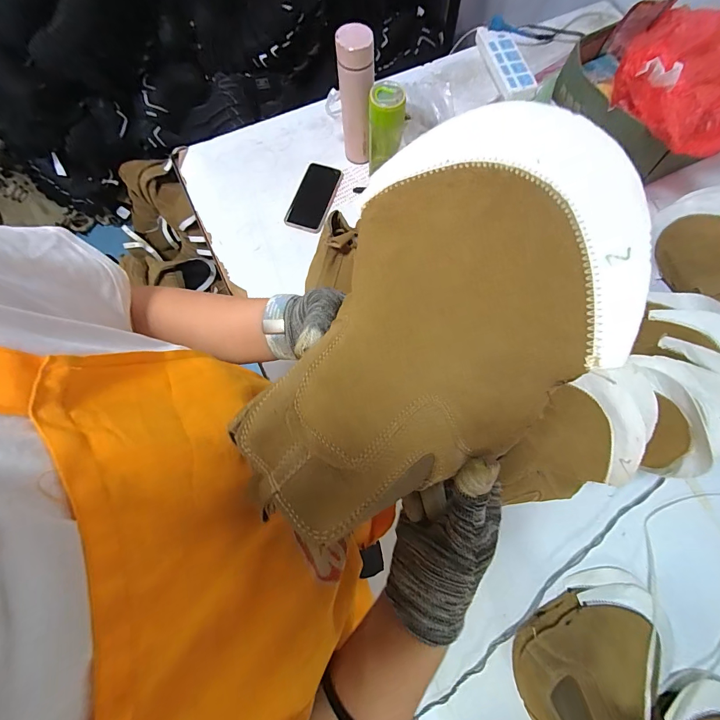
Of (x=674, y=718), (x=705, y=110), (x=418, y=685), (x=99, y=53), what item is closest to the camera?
(x=418, y=685)

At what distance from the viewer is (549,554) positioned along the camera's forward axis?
1.874ft

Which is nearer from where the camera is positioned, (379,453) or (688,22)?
(379,453)

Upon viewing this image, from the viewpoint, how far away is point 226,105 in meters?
1.342

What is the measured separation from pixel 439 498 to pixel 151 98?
70.20 inches

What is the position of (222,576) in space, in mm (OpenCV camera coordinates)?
(-74, 119, 200)

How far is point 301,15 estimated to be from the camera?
1.336 m

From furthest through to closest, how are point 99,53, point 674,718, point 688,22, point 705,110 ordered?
point 99,53 > point 688,22 > point 705,110 > point 674,718

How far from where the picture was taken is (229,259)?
2.471 feet

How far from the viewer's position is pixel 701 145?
1.921ft

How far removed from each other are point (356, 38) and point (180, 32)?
1.194 metres

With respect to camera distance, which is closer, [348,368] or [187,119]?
[348,368]

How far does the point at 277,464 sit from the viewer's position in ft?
0.644

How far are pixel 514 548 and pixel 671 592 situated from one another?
0.239m

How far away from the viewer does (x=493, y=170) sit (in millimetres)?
202

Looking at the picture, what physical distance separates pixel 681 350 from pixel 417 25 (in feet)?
5.584

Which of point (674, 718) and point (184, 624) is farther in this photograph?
point (674, 718)

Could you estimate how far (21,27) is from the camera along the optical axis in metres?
1.261

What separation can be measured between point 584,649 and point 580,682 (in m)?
0.044

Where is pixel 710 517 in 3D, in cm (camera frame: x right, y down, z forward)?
(59.6, 26.6, 57.4)

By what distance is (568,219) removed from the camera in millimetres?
182

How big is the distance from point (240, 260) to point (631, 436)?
0.729 metres

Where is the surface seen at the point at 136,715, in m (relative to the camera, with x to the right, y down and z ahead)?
(-0.089, 0.143, 0.148)
